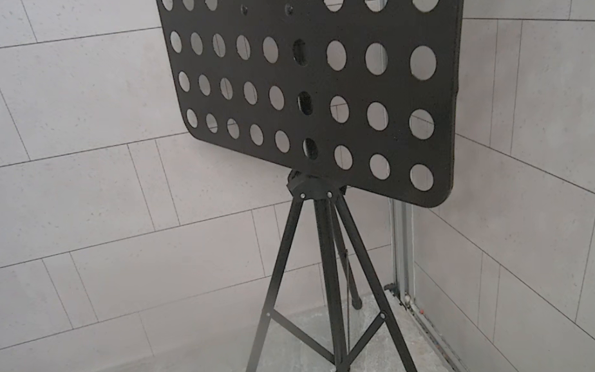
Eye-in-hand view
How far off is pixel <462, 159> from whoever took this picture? 57.3 cm
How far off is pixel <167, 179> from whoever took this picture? 67.8 cm
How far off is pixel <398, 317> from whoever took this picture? 70.5 cm
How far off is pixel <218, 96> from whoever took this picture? 53.7 cm
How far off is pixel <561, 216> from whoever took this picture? 40.8 cm
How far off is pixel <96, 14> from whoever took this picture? 60.5 cm
